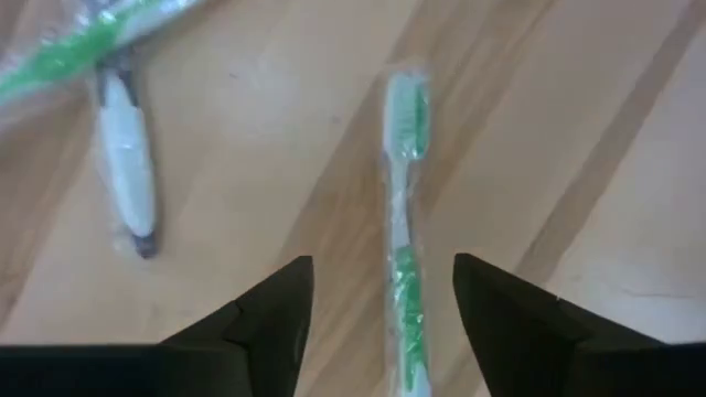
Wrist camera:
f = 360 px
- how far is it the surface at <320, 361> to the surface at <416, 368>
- 0.041 meters
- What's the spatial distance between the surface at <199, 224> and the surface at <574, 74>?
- 0.161 meters
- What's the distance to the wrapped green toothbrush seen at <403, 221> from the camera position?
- 0.146 meters
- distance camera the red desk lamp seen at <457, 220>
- No red desk lamp in view
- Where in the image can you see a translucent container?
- No translucent container in view
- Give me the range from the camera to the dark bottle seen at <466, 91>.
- Not visible
